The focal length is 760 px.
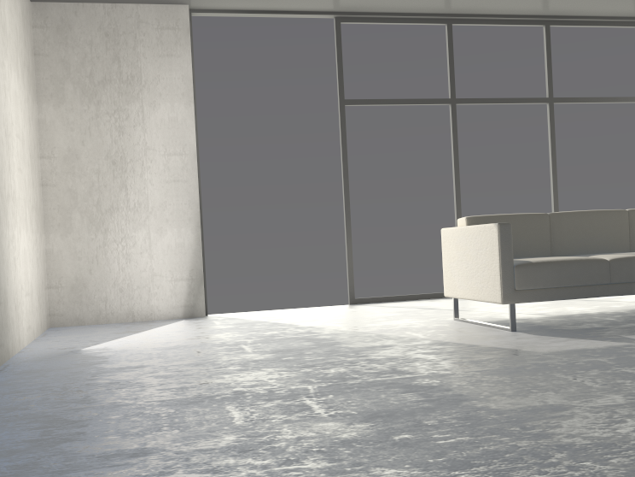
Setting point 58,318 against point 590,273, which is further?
point 58,318

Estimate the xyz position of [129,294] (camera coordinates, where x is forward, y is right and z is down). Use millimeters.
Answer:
(5931, -1481, 441)

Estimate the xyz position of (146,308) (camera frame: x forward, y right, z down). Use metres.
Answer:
(5.96, -1.35, 0.55)

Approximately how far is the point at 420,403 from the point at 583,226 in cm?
289

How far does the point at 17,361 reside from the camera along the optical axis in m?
3.92

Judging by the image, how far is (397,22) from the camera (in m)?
6.67

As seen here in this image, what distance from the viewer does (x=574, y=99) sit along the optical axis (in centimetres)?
705

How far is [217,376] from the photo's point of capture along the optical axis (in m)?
3.11

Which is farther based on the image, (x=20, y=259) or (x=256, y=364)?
(x=20, y=259)

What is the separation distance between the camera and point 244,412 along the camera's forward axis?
94.0 inches

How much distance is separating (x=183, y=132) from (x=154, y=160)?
324mm

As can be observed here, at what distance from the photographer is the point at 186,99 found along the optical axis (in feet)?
19.9

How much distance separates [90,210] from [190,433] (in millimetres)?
4073

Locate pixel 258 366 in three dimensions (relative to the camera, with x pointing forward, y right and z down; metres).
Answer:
(3.33, -0.26, 0.56)

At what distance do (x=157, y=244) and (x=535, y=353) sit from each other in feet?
11.6

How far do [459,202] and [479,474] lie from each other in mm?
5275

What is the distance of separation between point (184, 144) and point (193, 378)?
3288 millimetres

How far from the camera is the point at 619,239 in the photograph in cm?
492

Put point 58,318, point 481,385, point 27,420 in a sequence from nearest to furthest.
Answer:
point 27,420, point 481,385, point 58,318

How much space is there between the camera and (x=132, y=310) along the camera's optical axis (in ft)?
19.5

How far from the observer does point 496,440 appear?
1.90 meters

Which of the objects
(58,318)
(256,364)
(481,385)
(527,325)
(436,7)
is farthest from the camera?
(436,7)
